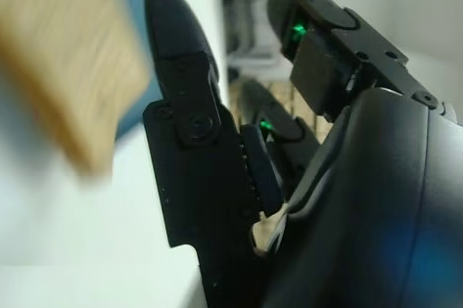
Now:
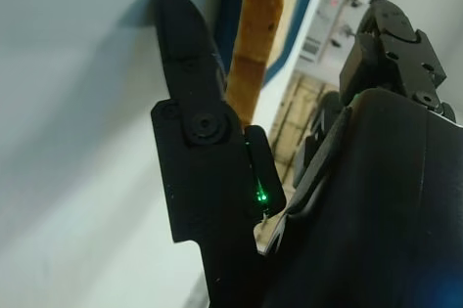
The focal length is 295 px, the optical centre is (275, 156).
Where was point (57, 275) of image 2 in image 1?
out of view
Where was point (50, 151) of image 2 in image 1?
out of view
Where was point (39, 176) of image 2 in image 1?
out of view
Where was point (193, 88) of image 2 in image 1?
on the gripper
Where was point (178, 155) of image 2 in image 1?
on the gripper
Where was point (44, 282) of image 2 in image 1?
out of view
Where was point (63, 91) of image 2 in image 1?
out of view
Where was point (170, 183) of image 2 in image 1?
on the gripper
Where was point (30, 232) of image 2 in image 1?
out of view
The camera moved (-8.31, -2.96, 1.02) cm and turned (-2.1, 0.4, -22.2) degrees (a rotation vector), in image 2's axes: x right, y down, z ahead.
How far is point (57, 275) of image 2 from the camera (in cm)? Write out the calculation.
Same point in image 1: out of view, so can't triangulate
Estimated depth ≈ 12.4 cm
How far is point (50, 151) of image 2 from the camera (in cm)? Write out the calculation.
Same point in image 1: out of view, so can't triangulate
Estimated depth ≈ 9.3 cm
